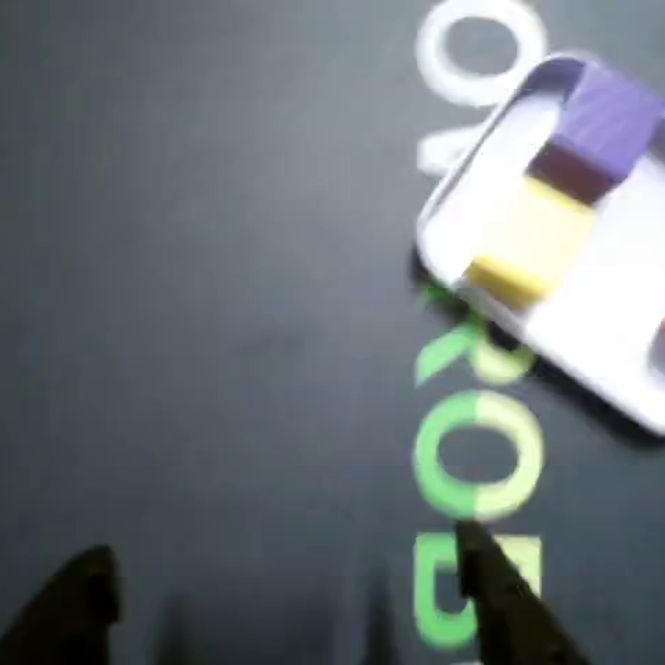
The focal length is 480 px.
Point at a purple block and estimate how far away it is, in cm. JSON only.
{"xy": [611, 114], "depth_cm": 14.6}
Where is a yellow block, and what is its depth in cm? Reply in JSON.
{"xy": [535, 234], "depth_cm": 14.5}
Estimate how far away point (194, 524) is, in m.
0.16
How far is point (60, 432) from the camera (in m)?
0.16
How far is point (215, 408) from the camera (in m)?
0.16
